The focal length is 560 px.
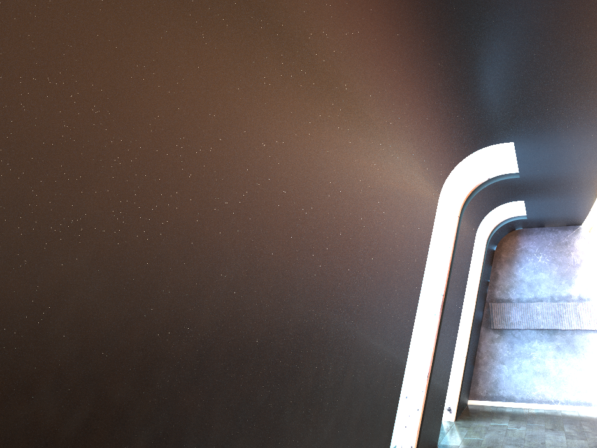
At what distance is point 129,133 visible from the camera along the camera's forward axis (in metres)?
1.31

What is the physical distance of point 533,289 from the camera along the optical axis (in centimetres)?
1032

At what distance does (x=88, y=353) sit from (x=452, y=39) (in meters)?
2.28

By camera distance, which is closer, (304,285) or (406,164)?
(304,285)

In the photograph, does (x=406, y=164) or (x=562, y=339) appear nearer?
(x=406, y=164)

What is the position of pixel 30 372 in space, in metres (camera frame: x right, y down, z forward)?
(-0.56, 0.31, 1.22)

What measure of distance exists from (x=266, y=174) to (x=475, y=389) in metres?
9.68

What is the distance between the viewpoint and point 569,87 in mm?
3470

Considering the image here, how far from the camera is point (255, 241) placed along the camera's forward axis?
1991 millimetres

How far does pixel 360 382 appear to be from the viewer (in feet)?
11.8

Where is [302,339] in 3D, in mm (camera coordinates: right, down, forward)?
(20, 510, 2593)

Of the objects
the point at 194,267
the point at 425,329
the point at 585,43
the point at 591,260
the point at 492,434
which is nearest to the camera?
the point at 194,267

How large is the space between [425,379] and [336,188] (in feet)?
13.3

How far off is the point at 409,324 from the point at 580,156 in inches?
90.1

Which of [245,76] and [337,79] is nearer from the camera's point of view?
[245,76]

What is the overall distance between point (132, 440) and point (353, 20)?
5.52ft

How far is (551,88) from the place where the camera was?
349 cm

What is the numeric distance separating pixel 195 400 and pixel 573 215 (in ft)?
27.2

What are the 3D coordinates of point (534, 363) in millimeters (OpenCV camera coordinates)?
(4110, 2400, 10202)

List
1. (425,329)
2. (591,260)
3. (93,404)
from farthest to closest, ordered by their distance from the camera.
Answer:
(591,260)
(425,329)
(93,404)

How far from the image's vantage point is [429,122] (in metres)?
3.64

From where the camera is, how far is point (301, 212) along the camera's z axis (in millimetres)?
2296

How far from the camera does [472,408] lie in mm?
10126
